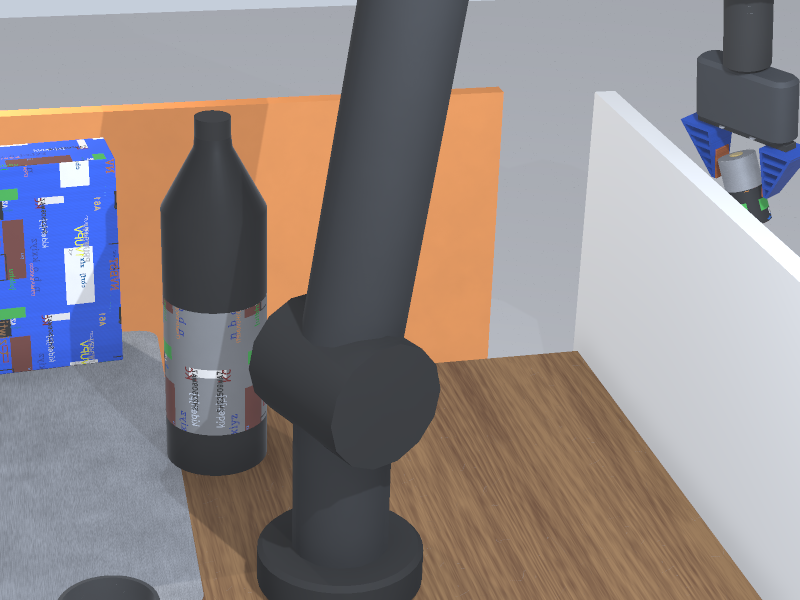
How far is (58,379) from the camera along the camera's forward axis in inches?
64.88

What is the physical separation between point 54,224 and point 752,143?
3.591m

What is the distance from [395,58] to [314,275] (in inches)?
6.81

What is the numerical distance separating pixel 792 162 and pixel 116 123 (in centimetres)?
78.0

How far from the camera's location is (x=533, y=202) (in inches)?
175.88

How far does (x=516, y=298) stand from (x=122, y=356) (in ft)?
7.590

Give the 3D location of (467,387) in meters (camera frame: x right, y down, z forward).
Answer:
(0.064, 0.084, 1.661)

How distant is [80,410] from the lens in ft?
5.233

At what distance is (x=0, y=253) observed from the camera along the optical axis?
1.602 meters

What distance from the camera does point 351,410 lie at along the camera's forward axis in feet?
4.040

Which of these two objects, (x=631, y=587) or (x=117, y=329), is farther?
(x=117, y=329)

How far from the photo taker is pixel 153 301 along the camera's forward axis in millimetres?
1985

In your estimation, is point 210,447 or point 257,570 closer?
point 257,570

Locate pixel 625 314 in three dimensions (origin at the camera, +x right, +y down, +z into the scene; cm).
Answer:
(20.8, 1.3, 160.2)

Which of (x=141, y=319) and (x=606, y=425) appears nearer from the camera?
(x=606, y=425)

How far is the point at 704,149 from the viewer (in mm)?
1516

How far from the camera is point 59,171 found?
1.587 meters
